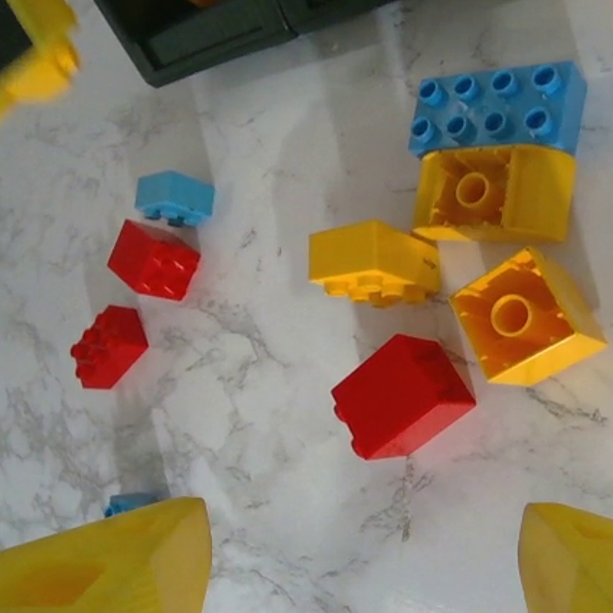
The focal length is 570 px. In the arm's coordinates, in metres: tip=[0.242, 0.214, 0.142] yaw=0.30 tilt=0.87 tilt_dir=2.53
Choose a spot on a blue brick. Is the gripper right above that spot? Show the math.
Blue brick: at (530, 104)
Spot straight below the gripper: (586, 483)
Offset right in the picture: about -0.003 m
Offset up in the picture: about 0.134 m
Picture right, in the arm's axes = (cos(yaw), sin(yaw)) = (cos(0.30), sin(0.30)) = (0.955, 0.296)
Picture up, in the arm's axes = (-sin(yaw), cos(yaw)) = (-0.296, 0.955)
Move = offset right * picture right + offset up * picture up = -0.003 * (0.955, 0.296) + 0.134 * (-0.296, 0.955) = (-0.043, 0.127) m
Target = tip + move = (0.242, 0.214) + (-0.043, 0.127) = (0.199, 0.341) m
Distance to move = sqrt((-0.043)^2 + 0.127^2) = 0.134 m
Lined up (within 0.02 m)? 0.134 >= 0.02, so no
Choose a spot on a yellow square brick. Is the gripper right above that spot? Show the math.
Yellow square brick: at (367, 261)
Spot straight below the gripper: (586, 483)
Offset right in the picture: about -0.056 m
Offset up in the picture: about 0.076 m
Picture right, in the arm's axes = (cos(yaw), sin(yaw)) = (cos(0.30), sin(0.30)) = (0.955, 0.296)
Picture up, in the arm's axes = (-sin(yaw), cos(yaw)) = (-0.296, 0.955)
Move = offset right * picture right + offset up * picture up = -0.056 * (0.955, 0.296) + 0.076 * (-0.296, 0.955) = (-0.076, 0.056) m
Target = tip + move = (0.242, 0.214) + (-0.076, 0.056) = (0.166, 0.270) m
Distance to move = sqrt((-0.076)^2 + 0.056^2) = 0.094 m
Lined up (within 0.02 m)? 0.094 >= 0.02, so no
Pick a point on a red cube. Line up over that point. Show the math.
Red cube: at (406, 395)
Spot straight below the gripper: (586, 483)
Offset right in the picture: about -0.052 m
Offset up in the picture: about 0.030 m
Picture right, in the arm's axes = (cos(yaw), sin(yaw)) = (cos(0.30), sin(0.30)) = (0.955, 0.296)
Picture up, in the arm's axes = (-sin(yaw), cos(yaw)) = (-0.296, 0.955)
Move = offset right * picture right + offset up * picture up = -0.052 * (0.955, 0.296) + 0.030 * (-0.296, 0.955) = (-0.059, 0.013) m
Target = tip + move = (0.242, 0.214) + (-0.059, 0.013) = (0.183, 0.227) m
Distance to move = sqrt((-0.059)^2 + 0.013^2) = 0.060 m
Lined up before moving (within 0.02 m)? 0.060 >= 0.02, so no
